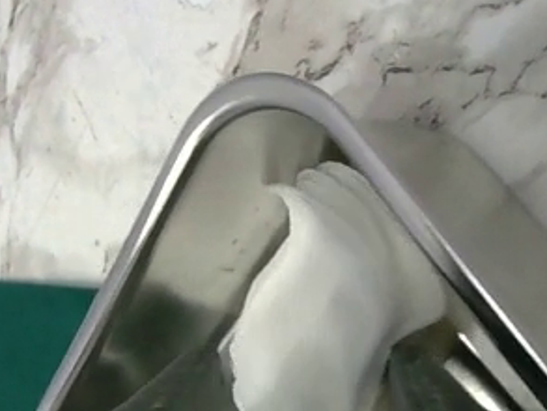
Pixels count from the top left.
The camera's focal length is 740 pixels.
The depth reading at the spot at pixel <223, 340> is 0.205 metres.
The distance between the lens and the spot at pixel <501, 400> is 0.145 metres.
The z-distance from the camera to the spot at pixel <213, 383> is 0.130 metres.
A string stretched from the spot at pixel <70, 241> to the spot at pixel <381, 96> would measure 0.146 metres.
